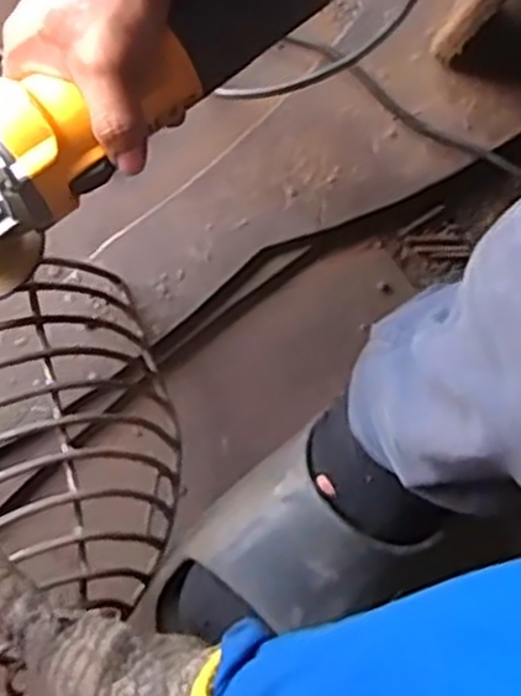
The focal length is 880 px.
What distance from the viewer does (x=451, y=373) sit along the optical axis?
1.130ft

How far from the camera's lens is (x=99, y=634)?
41.9cm

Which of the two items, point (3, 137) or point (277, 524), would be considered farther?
point (277, 524)

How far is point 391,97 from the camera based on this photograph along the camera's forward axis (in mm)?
636

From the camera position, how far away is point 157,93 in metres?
0.426

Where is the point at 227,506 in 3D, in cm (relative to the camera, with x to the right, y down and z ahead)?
(-2.0, 9.3, 53.6)

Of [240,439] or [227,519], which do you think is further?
[240,439]

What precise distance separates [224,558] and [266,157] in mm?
275

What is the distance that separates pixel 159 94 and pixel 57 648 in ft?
0.884

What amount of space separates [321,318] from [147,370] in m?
0.133

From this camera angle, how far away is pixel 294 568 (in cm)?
51.0

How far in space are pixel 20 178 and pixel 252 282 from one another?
0.236m

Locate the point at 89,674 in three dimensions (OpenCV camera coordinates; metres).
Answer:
(-0.078, 0.146, 0.406)

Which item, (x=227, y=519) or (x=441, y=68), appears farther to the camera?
(x=441, y=68)

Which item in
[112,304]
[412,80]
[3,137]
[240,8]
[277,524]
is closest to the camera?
[3,137]

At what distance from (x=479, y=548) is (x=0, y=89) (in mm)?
370

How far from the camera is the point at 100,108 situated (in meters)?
0.402

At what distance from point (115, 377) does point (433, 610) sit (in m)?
0.289

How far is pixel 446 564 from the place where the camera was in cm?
53.5

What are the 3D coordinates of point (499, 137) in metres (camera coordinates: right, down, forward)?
(0.174, -0.155, 0.653)

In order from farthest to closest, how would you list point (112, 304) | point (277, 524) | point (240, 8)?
point (112, 304) > point (277, 524) > point (240, 8)

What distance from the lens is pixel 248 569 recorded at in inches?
20.00

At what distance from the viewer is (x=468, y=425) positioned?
33.2cm
